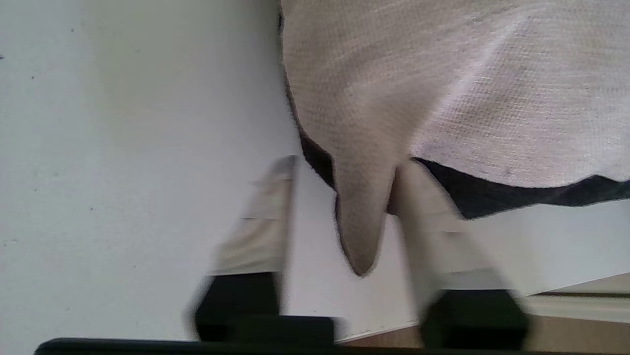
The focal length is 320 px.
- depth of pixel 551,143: 137 millimetres
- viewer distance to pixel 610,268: 504 millimetres
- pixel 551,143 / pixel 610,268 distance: 539 millimetres
